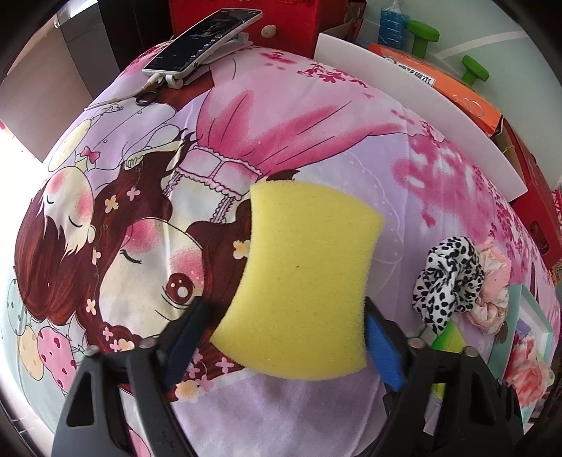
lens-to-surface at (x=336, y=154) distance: 6.2 in
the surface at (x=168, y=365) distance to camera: 2.4 in
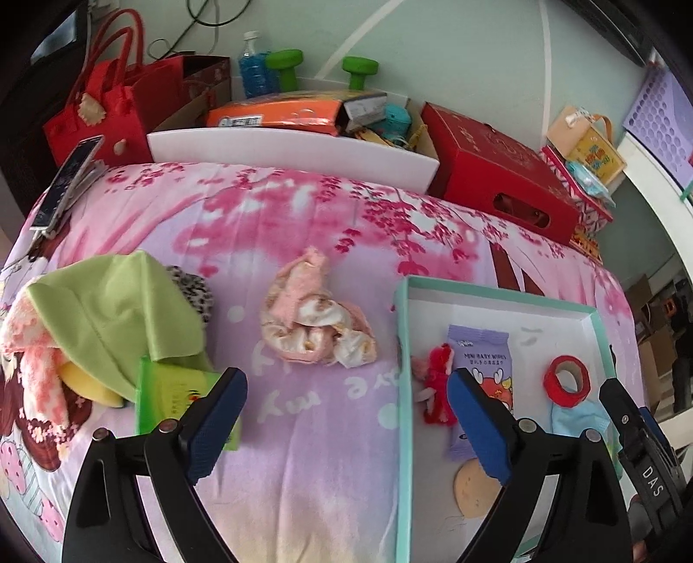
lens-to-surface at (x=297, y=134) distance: 10.8 in
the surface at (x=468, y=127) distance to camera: 15.8 in
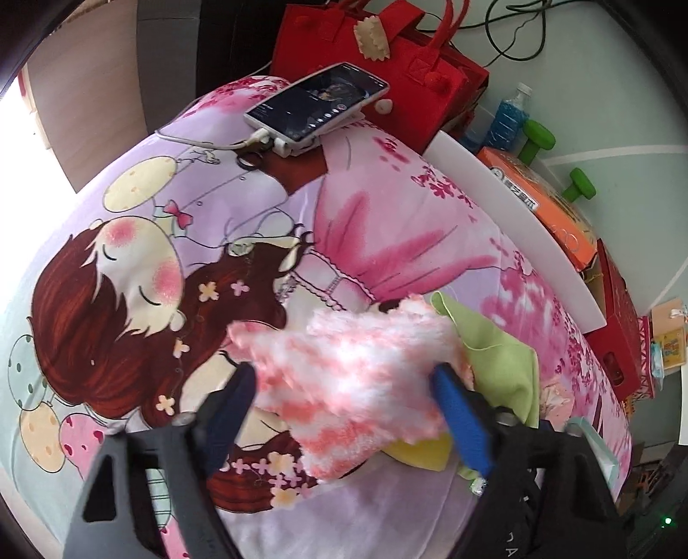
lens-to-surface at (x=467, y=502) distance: 6.0 in
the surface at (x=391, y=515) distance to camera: 5.3 in
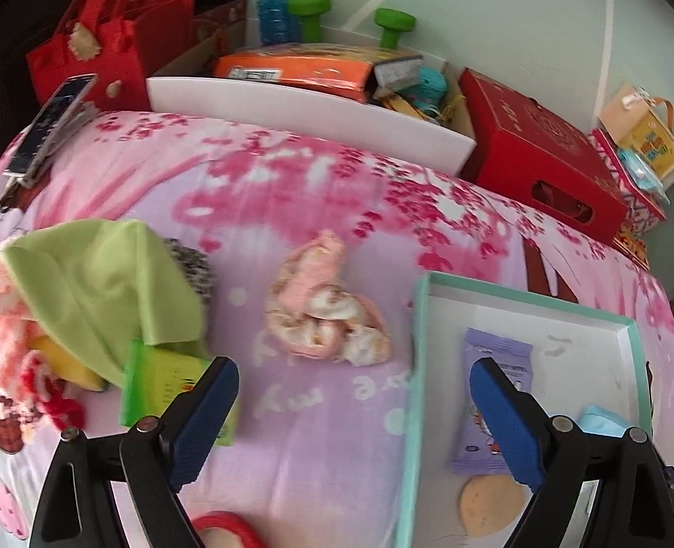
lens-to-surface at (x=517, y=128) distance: 13.7 in
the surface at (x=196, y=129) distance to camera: 11.1 in
